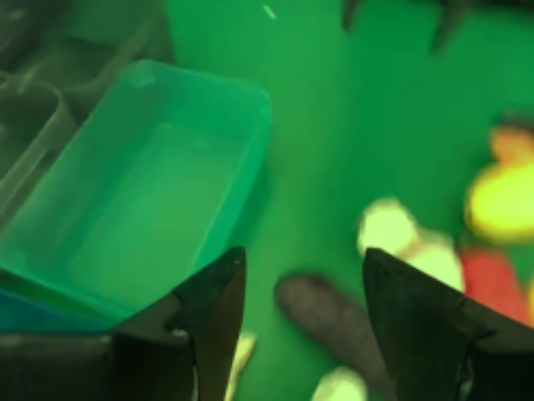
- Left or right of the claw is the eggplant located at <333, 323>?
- Right, judging by the image.
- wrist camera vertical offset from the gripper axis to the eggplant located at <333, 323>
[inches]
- A correction of 3.5 in down.
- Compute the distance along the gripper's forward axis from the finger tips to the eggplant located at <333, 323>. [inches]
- Approx. 3.4 in.
